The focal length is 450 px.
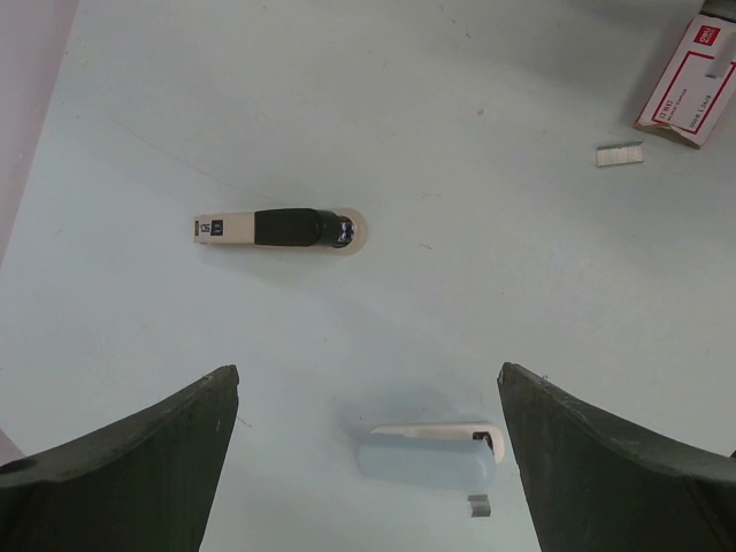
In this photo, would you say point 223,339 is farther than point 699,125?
Yes

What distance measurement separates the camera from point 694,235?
0.906 feet

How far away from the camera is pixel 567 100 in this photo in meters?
0.30

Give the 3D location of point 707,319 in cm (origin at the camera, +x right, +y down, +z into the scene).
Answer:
(20.8, 2.4, 27.6)

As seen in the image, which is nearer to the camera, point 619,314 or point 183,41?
point 619,314

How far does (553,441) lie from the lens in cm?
10.2

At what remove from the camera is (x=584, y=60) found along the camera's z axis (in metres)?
0.29

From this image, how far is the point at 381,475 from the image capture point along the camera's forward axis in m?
0.31

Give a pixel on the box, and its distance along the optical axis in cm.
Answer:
(690, 81), 26.5 cm

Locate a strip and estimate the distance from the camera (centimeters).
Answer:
[620, 155], 28.8 centimeters

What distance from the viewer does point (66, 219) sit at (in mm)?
476

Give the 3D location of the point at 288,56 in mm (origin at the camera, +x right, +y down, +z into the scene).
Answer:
(-69, -184, 368)

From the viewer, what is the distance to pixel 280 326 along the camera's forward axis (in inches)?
15.14

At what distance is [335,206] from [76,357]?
1.121 feet

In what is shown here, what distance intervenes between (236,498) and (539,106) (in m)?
0.41

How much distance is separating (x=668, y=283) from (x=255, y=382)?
324mm

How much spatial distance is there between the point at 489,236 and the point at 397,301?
84 millimetres

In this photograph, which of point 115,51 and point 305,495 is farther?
point 115,51

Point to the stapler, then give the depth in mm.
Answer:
(431,454), 291 mm

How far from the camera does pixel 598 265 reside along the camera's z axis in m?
0.30
